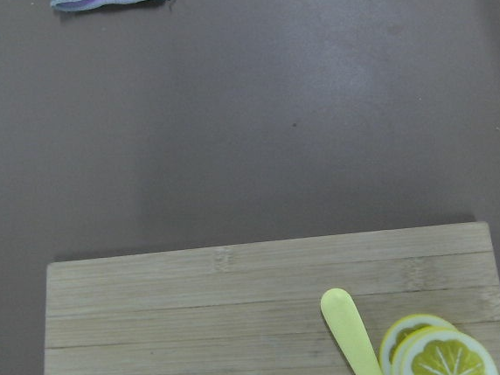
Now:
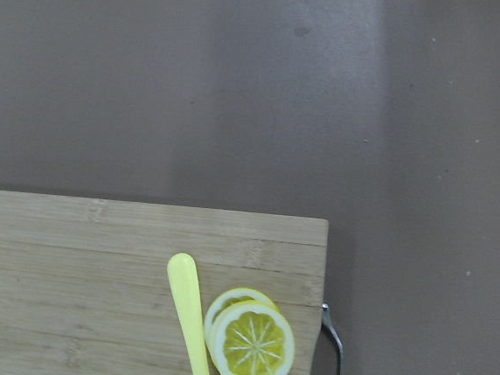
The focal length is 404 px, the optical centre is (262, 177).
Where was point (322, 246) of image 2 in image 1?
[489, 252]
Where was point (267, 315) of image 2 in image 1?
[456, 341]
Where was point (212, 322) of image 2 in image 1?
[391, 361]
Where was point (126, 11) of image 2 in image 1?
[201, 46]
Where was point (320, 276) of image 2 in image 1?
[495, 285]
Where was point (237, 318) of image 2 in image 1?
[421, 351]
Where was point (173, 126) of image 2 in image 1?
[280, 153]
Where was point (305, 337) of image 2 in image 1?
[498, 358]
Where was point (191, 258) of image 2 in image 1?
[346, 292]
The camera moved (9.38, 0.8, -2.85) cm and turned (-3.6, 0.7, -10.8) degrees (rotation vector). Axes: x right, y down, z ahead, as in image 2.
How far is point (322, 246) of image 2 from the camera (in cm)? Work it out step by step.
Same point in image 1: (489, 252)
Lens distortion: small
Corrected for the turn = (489, 252) rotated by (3.6, -0.7, 10.8) degrees = (464, 266)
Shift in x = 464 - 322 = 142 px
Pixels from centre = 464 - 262 = 202 px
Depth = (focal length * move right - pixels from centre * move ahead) / shift = (404 * 9.38 - 202 * (-2.85)) / 142 = (3789.52 - (-575.7)) / 142 = 4365.22 / 142 = 30.7 cm
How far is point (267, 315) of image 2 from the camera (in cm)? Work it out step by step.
Same point in image 1: (456, 341)
Lens distortion: small
Corrected for the turn = (456, 341) rotated by (3.6, -0.7, 10.8) degrees = (414, 343)
Shift in x = 414 - 267 = 147 px
Pixels from centre = 414 - 262 = 152 px
Depth = (focal length * move right - pixels from centre * move ahead) / shift = (404 * 9.38 - 152 * (-2.85)) / 147 = (3789.52 - (-433.2)) / 147 = 4222.72 / 147 = 28.7 cm
